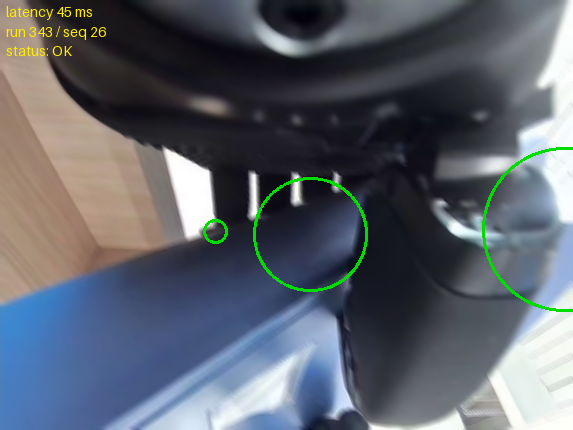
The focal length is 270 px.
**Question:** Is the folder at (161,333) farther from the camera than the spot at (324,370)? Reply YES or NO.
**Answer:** NO

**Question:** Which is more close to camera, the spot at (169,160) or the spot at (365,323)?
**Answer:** spot at (365,323)

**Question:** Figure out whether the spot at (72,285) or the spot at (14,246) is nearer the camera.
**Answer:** spot at (72,285)

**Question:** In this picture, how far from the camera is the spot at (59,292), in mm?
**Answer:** 63

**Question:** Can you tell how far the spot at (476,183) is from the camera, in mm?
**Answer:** 46

